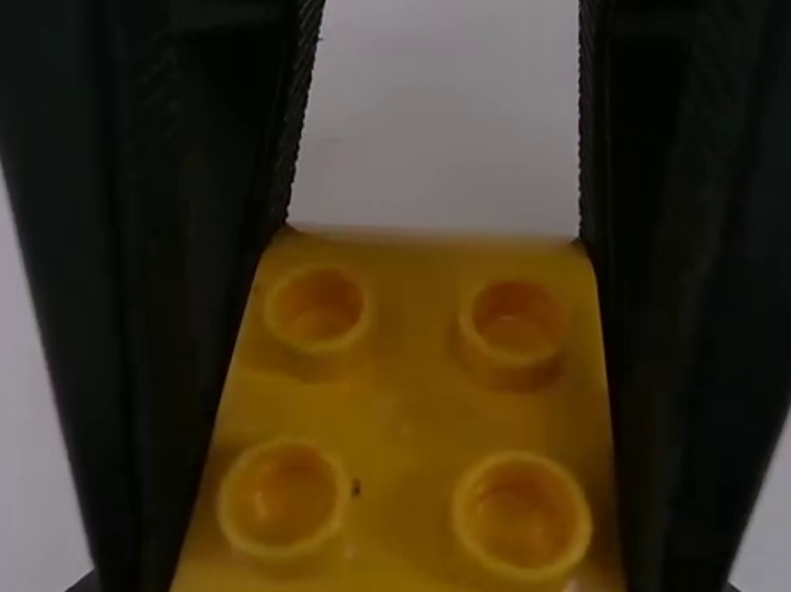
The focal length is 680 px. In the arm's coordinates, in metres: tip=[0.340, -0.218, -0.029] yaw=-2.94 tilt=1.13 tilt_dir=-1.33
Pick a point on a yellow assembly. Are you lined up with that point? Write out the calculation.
Yellow assembly: at (412, 429)
Spot straight below the gripper: (393, 561)
Offset right in the image ≈ 0.006 m
Offset up in the image ≈ -0.005 m, after correcting for the viewing angle (in raw pixels, the point is above the landing spot)
Image right, in the arm's axes = (cos(yaw), sin(yaw)) = (cos(-2.94), sin(-2.94)) = (-0.980, -0.200)
Image up, in the arm's axes = (-sin(yaw), cos(yaw)) = (0.200, -0.980)
Move = offset right × image right + offset up × image up = 0.006 × (-0.980, -0.200) + (-0.005) × (0.200, -0.980) = (-0.007, 0.004) m
New position = tip + move = (0.340, -0.218) + (-0.007, 0.004) = (0.333, -0.214) m
Length of the move = √((-0.007)² + 0.004²) = 0.008 m
Lined up (within 0.02 m)? 0.008 < 0.02, so yes
